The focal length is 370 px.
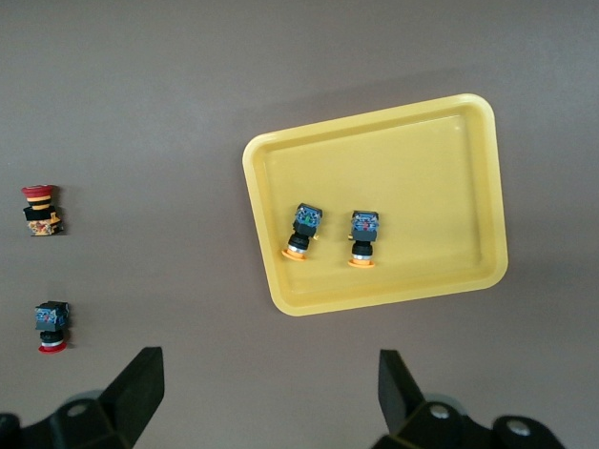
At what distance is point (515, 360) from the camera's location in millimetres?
553

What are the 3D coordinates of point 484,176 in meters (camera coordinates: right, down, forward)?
(0.246, -0.064, 0.488)

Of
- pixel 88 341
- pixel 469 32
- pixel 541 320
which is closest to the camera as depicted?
pixel 469 32

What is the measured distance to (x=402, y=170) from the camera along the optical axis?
0.515 metres

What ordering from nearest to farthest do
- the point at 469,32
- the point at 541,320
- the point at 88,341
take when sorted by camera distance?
the point at 469,32, the point at 541,320, the point at 88,341

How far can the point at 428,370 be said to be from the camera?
56.8cm

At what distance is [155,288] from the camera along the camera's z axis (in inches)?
23.01

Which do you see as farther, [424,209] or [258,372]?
[258,372]

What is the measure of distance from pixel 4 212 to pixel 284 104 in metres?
0.479

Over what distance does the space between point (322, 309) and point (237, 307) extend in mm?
137

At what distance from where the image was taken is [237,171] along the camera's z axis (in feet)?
1.761

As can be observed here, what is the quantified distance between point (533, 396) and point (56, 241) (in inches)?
30.89

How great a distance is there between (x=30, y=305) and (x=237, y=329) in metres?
0.354

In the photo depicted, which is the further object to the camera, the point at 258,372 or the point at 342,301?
the point at 258,372

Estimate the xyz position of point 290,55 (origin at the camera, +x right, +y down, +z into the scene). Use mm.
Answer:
(-12, -229, 499)

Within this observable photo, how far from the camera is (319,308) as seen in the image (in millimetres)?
540

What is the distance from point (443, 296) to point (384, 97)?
0.981 ft

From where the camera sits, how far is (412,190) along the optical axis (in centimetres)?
51.9

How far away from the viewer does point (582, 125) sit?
18.98 inches

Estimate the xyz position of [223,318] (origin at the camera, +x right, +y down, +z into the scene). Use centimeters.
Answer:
(-12.0, 14.9, 58.4)

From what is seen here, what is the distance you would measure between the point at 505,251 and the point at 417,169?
0.532 feet

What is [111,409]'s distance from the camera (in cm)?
11.2

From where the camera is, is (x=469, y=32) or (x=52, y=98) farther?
(x=52, y=98)
